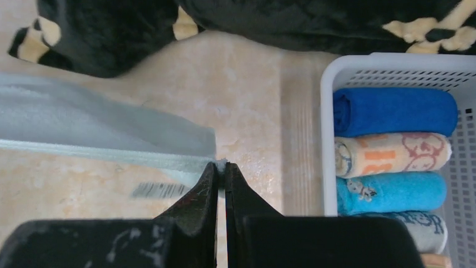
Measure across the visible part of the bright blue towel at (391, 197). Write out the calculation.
True size ≈ 4.7 cm
Edges: (390, 173), (392, 212)
Apparent size = √((392 − 390)² + (212 − 173)²) = 39 px
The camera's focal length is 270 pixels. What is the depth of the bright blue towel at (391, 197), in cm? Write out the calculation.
Distance = focal length × true size / apparent size = 270 × 4.7 / 39 = 32.5 cm
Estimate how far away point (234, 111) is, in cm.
40.0
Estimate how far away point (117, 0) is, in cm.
29.5
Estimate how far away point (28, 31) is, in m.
0.38
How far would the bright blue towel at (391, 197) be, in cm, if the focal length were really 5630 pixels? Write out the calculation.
Distance = focal length × true size / apparent size = 5630 × 4.7 / 39 = 678.5 cm
